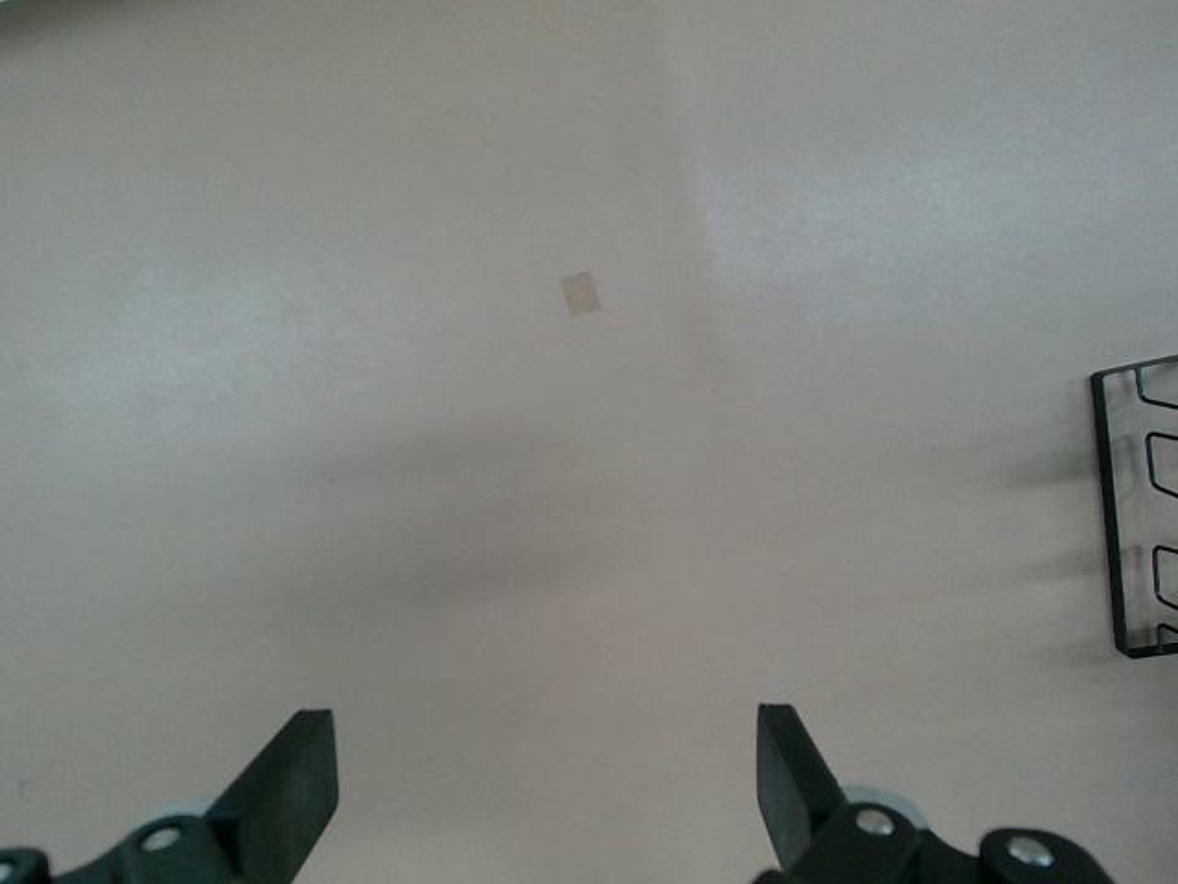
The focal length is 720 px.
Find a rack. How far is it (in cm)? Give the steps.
Pixel: (1136, 516)
Endpoints: (1133, 365), (1133, 658)
Size in pixels = 658 − 365 = 293 px
Actual size ≈ 22.9 cm
Depth = focal length × actual size / size in pixels = 720 × 22.9 / 293 = 56.3 cm
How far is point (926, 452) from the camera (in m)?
0.540
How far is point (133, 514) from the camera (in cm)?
59.8
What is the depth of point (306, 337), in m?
0.560
